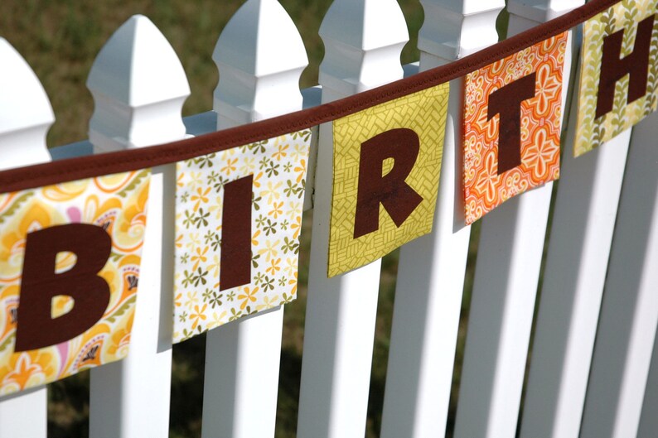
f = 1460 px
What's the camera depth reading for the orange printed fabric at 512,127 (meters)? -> 1.6 m.
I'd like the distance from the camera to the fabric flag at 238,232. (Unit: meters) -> 1.4 m.
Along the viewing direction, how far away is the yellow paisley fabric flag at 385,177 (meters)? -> 1.5 m.
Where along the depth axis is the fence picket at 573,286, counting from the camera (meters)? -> 1.8 m.
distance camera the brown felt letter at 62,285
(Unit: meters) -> 1.3 m.
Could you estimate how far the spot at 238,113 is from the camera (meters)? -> 1.4 m.
